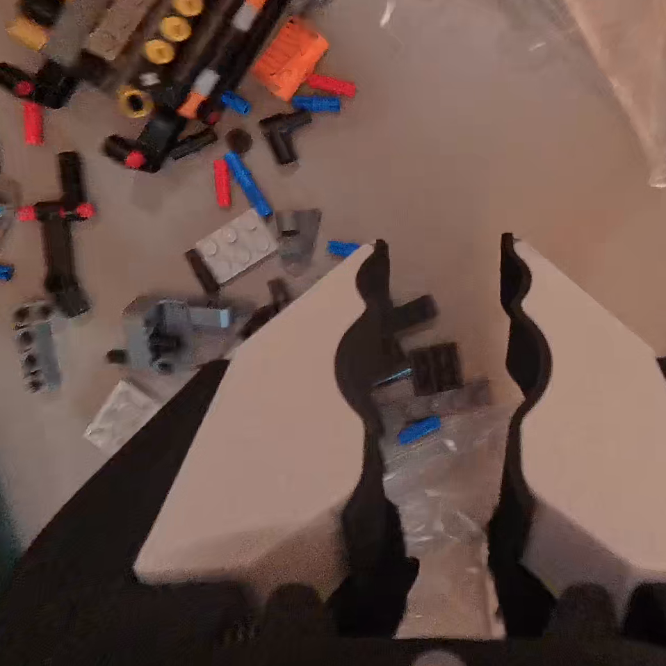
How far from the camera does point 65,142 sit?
0.693 ft

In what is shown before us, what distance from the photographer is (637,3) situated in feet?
0.440

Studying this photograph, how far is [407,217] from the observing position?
0.193 metres

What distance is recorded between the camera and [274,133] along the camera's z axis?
0.623 ft

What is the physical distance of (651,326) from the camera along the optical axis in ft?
0.593

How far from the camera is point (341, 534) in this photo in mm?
72
